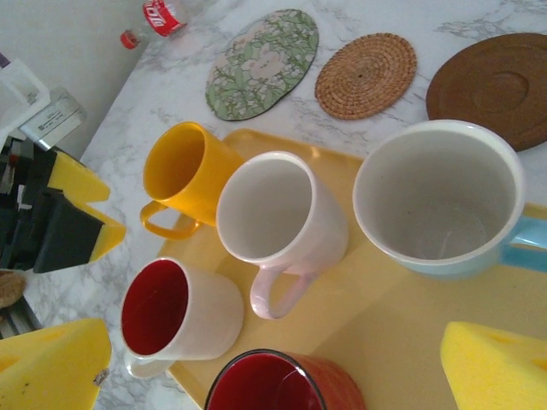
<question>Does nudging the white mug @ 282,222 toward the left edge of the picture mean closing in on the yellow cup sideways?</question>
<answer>yes</answer>
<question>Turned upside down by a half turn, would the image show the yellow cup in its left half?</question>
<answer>no</answer>
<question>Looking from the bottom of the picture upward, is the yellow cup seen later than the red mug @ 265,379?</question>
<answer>yes</answer>
